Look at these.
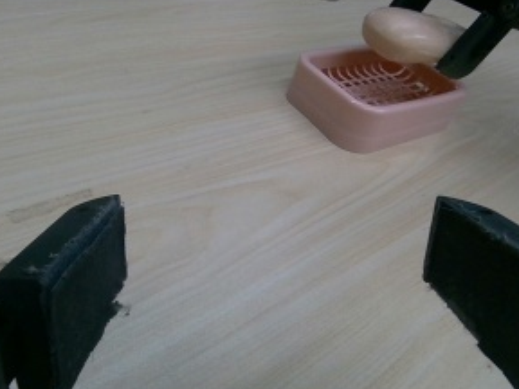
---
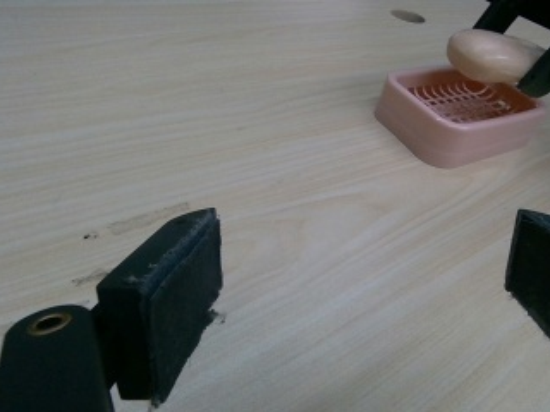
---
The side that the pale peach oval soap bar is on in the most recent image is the right.
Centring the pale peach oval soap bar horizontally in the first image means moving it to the left.
